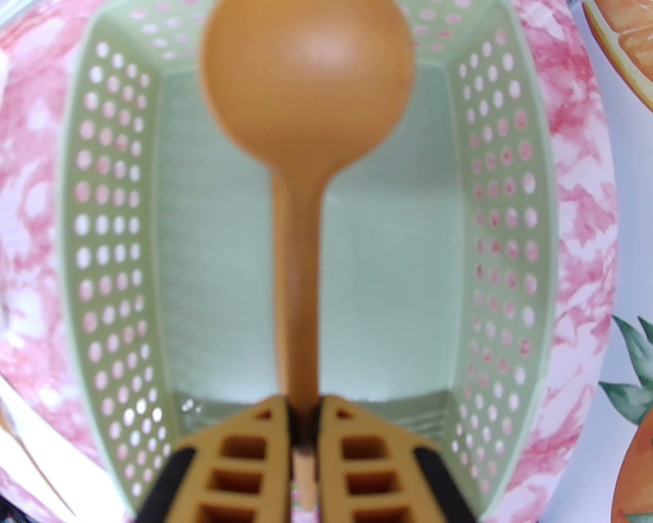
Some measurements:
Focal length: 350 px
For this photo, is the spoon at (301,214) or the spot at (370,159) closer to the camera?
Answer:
spoon at (301,214)
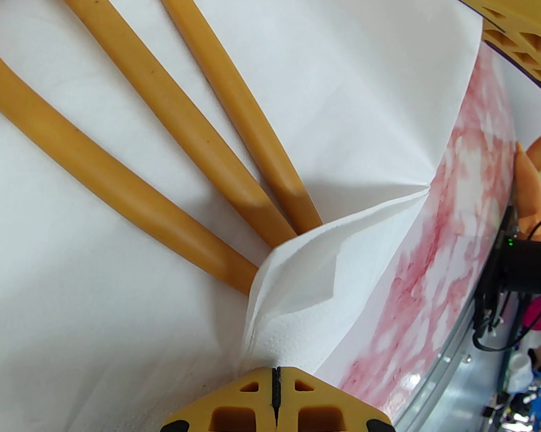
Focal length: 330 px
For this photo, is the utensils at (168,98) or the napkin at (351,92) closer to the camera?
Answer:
utensils
